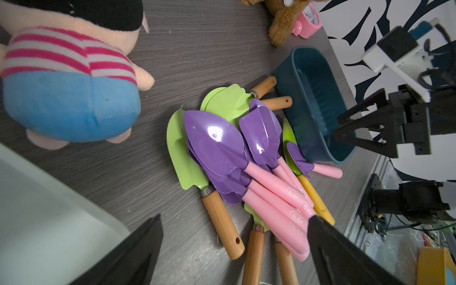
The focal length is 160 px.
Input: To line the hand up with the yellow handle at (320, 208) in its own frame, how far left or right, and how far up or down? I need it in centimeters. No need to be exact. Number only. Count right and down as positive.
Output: [+16, +16]
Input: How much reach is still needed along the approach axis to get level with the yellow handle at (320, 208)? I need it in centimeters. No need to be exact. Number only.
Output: 14
